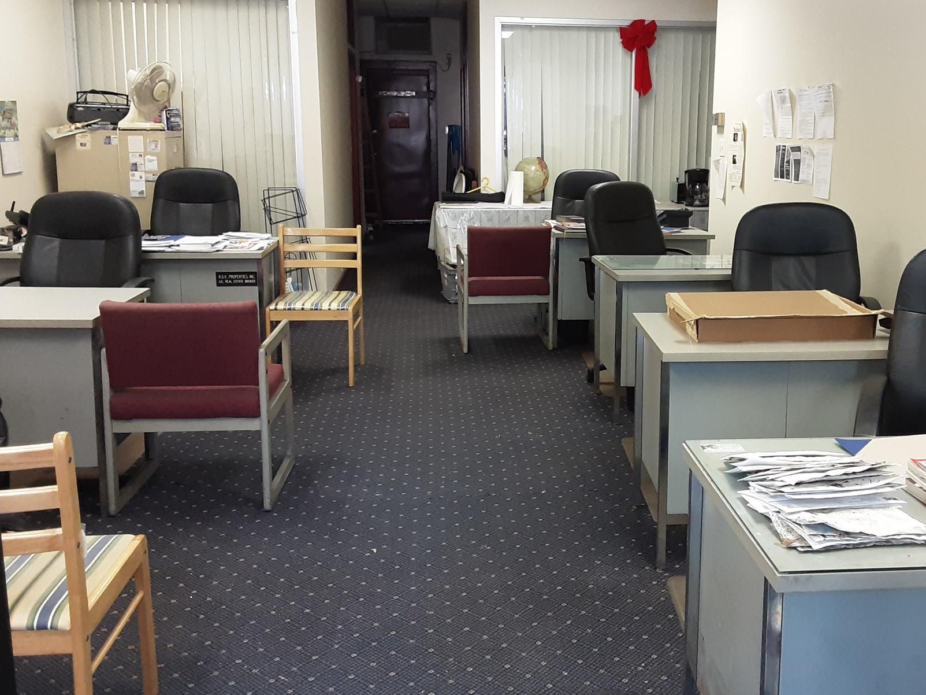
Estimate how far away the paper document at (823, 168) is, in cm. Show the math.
Edges: (823, 143), (820, 199)
Actual size: about 28.7 cm
Apparent size = sqrt((823 - 820)^2 + (199 - 143)^2) = 56 px
Focal length: about 960 px
Distance from the camera = focal length * actual size / apparent size = 960 * 28.7 / 56 = 492.0 cm
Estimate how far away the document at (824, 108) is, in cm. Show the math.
Edges: (824, 84), (824, 139)
Actual size: about 28.1 cm
Apparent size = 139 - 84 = 55 px
Distance from the camera = focal length * actual size / apparent size = 960 * 28.1 / 55 = 490.5 cm
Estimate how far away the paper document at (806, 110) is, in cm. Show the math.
Edges: (805, 87), (805, 139)
Actual size: about 28.2 cm
Apparent size = 139 - 87 = 52 px
Distance from the camera = focal length * actual size / apparent size = 960 * 28.2 / 52 = 520.6 cm
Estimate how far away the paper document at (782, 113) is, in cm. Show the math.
Edges: (781, 88), (785, 138)
Actual size: about 29.2 cm
Apparent size = sqrt((785 - 781)^2 + (138 - 88)^2) = 50 px
Distance from the camera = focal length * actual size / apparent size = 960 * 29.2 / 50 = 560.6 cm
